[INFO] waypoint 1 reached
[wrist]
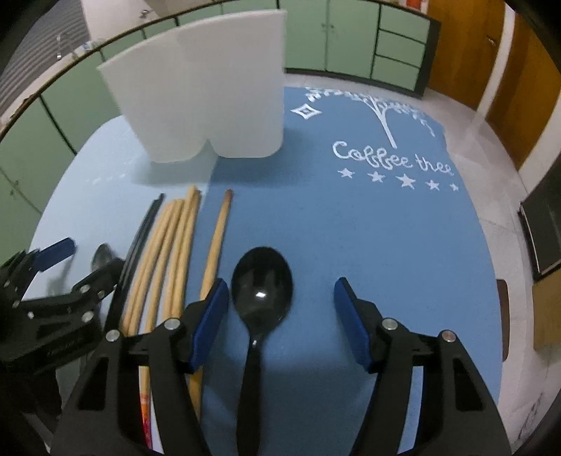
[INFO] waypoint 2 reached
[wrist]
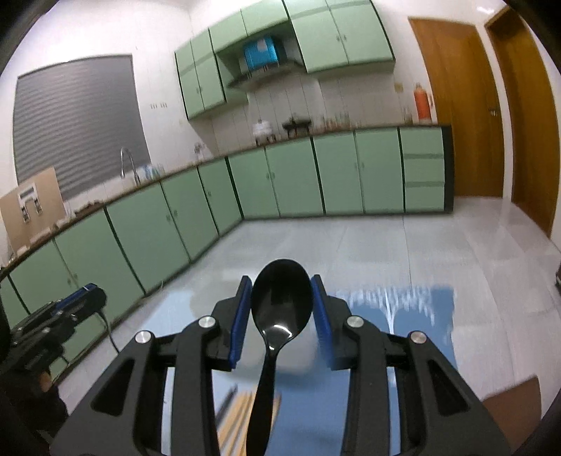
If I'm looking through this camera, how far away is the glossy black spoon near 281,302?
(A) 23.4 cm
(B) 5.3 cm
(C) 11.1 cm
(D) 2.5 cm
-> (C)
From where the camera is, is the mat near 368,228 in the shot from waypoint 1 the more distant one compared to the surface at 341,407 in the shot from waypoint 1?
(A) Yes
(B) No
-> (A)
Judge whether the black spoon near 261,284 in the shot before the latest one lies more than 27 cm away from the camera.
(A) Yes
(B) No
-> (B)
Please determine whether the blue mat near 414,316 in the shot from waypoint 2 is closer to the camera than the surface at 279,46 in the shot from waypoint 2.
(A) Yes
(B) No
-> (A)
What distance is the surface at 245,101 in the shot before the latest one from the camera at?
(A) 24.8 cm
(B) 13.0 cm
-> (B)
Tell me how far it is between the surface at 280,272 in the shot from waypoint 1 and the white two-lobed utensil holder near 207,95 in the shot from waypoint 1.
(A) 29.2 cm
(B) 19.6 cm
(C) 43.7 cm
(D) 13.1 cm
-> (D)
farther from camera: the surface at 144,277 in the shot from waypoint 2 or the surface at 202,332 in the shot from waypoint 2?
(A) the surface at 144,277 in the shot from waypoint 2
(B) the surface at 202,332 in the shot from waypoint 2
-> (A)
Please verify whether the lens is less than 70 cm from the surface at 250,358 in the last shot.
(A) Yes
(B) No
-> (A)
